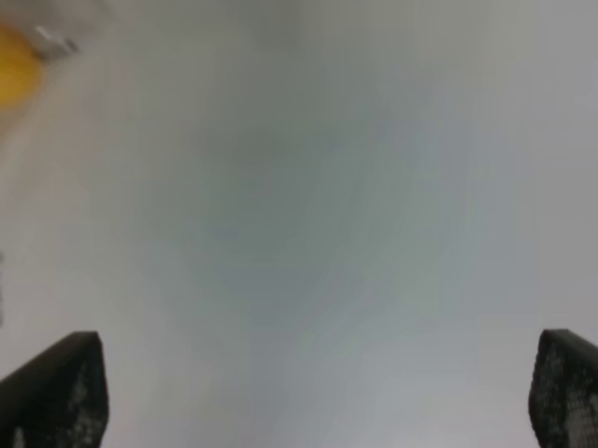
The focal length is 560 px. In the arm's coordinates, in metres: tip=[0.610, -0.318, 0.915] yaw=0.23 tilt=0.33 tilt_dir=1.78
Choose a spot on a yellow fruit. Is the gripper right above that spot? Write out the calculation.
Yellow fruit: at (14, 61)
Going straight down, the gripper lands at: (303, 260)
Gap right in the image ≈ -0.133 m
Gap up in the image ≈ 0.100 m
Image right, in the arm's axes = (cos(yaw), sin(yaw)) = (cos(0.23), sin(0.23)) = (0.974, 0.228)
Image up, in the arm's axes = (-sin(yaw), cos(yaw)) = (-0.228, 0.974)
Move = gap right × image right + gap up × image up = -0.133 × (0.974, 0.228) + 0.100 × (-0.228, 0.974) = (-0.152, 0.067) m
Target = tip + move = (0.610, -0.318) + (-0.152, 0.067) = (0.458, -0.251) m
Distance to move = √((-0.152)² + 0.067²) = 0.166 m
Lined up (within 0.02 m)? 0.166 ≥ 0.02, so no
